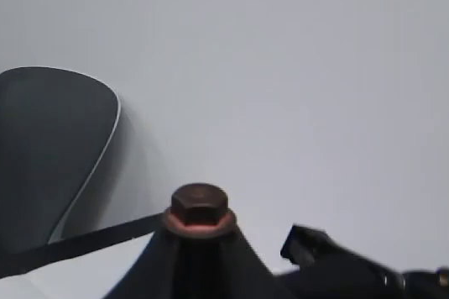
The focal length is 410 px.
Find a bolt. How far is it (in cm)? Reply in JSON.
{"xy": [198, 203], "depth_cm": 10.2}
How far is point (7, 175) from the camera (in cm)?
107.7
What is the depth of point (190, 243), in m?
0.102
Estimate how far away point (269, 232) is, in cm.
81.9
